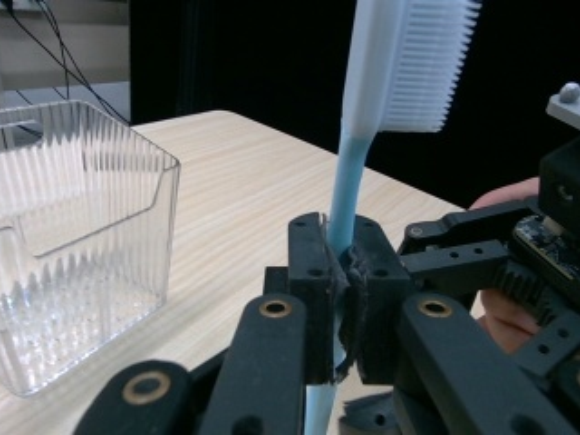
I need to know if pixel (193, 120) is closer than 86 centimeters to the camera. yes
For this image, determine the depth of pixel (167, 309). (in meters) 0.267 meters
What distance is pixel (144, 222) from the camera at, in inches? 8.4 inches
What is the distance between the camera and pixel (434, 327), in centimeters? 6.6 centimeters
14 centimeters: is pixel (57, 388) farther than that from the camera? yes
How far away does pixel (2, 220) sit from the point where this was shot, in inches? 9.2 inches
